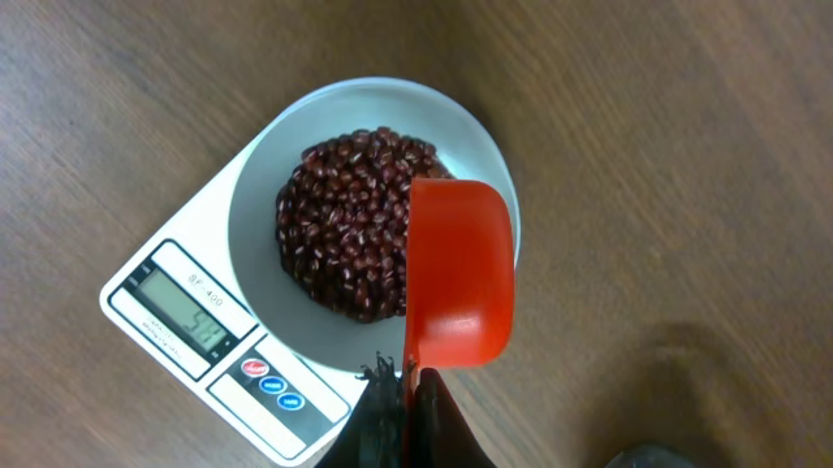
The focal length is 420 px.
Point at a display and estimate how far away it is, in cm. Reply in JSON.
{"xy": [158, 287], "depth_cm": 22.9}
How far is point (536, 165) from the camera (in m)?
0.261
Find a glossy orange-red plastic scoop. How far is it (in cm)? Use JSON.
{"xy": [461, 264], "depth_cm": 10.6}
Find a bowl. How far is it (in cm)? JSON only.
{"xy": [366, 103], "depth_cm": 20.7}
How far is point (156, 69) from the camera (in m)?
0.233
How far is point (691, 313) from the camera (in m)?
0.285
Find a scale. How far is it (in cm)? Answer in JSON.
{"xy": [281, 397], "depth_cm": 24.4}
